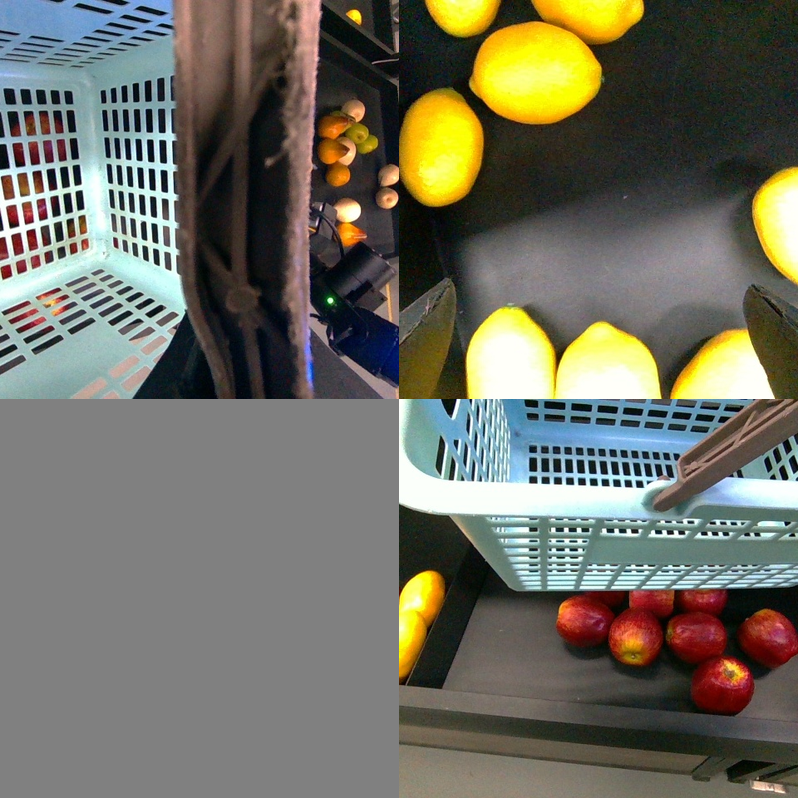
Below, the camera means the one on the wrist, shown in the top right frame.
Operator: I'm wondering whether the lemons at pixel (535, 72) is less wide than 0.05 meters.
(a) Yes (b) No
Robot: (b) No
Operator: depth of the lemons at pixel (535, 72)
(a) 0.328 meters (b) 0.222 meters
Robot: (b) 0.222 meters
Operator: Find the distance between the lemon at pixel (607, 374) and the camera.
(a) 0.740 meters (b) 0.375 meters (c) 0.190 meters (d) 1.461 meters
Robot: (c) 0.190 meters
